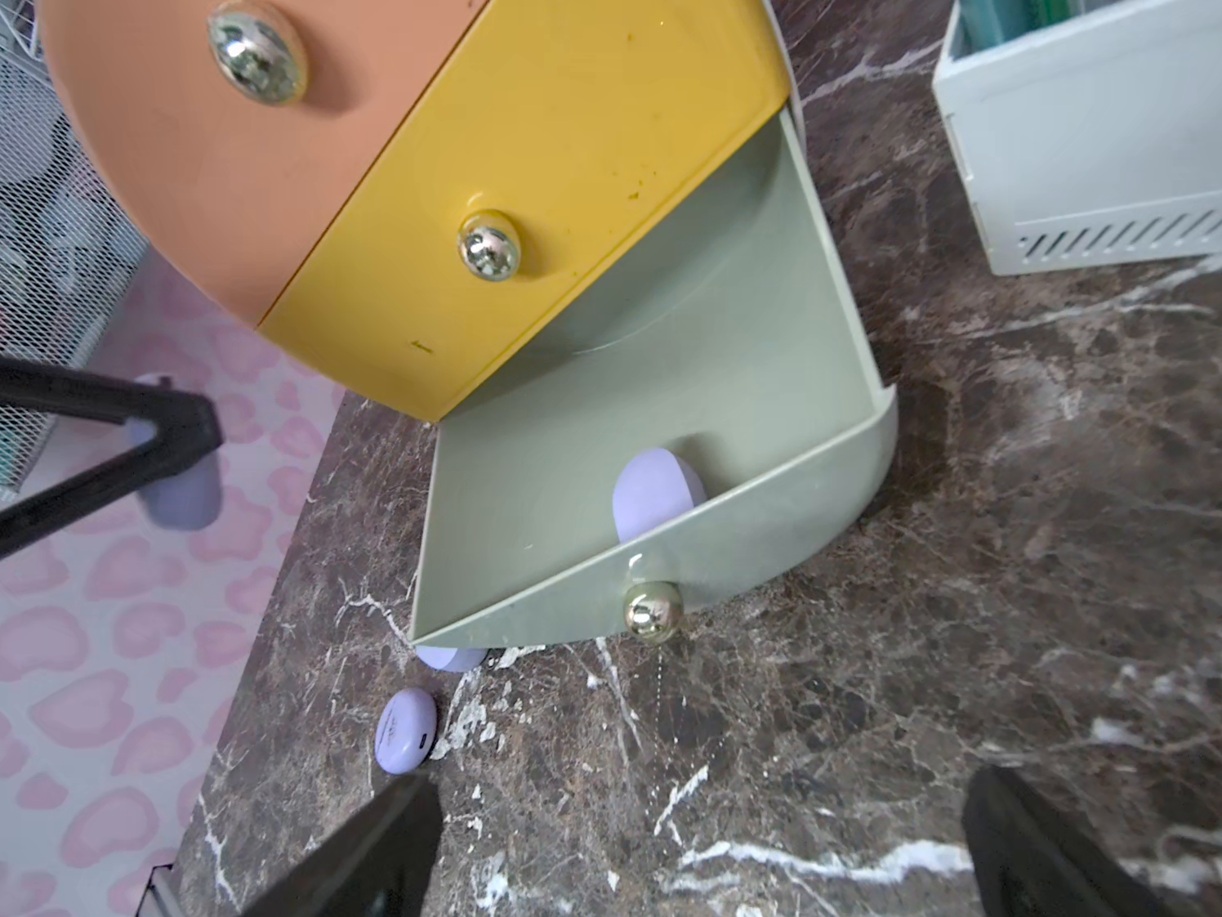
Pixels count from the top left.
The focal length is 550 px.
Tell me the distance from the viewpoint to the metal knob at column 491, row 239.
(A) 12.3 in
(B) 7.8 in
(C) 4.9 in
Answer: B
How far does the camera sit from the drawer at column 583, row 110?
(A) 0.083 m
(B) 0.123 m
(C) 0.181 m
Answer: C
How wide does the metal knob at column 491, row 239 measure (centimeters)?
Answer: 2.2 cm
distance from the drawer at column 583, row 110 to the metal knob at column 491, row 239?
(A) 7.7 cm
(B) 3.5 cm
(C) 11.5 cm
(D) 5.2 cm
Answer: D
